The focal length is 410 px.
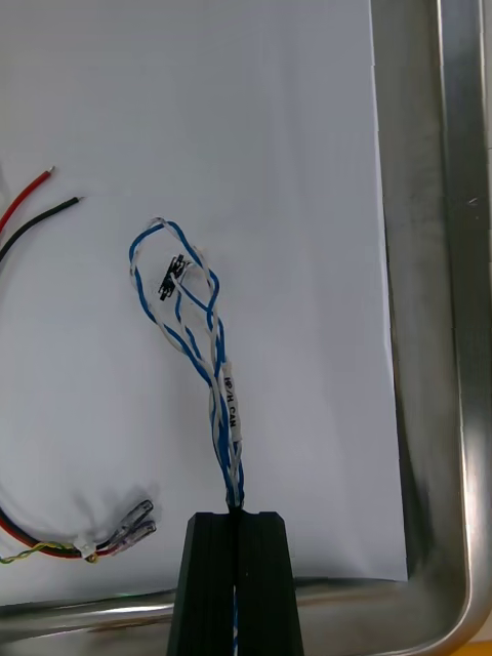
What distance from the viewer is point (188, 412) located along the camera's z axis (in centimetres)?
15.8

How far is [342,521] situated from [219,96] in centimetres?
16.8

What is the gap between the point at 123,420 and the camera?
16.0 cm

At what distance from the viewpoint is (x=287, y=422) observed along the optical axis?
0.158m

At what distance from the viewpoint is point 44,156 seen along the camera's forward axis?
0.438ft

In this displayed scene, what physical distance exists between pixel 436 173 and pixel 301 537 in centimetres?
14.9

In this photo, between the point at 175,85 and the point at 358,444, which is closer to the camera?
the point at 175,85

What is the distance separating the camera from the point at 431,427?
0.464ft

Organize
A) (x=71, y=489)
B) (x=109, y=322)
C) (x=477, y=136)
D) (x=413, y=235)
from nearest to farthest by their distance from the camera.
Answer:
(x=477, y=136) < (x=413, y=235) < (x=109, y=322) < (x=71, y=489)

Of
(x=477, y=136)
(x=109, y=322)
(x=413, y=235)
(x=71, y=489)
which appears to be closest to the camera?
(x=477, y=136)

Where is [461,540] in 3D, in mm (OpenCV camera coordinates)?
(79, 75, 141)

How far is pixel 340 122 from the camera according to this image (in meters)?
0.129

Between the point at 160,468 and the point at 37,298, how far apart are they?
0.082 meters

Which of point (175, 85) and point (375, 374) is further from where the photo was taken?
point (375, 374)

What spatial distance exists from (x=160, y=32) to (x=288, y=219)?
0.228ft

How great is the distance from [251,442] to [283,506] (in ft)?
0.110

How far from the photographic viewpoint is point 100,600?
0.607 ft

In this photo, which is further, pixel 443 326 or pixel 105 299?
pixel 105 299

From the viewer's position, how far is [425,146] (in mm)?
115

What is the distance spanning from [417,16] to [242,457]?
0.154m

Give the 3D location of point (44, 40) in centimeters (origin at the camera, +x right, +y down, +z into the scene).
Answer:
(-6.0, -8.9, 12.4)

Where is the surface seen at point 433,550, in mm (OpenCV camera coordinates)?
(78, 89, 160)

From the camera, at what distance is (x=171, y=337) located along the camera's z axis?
15.0 cm
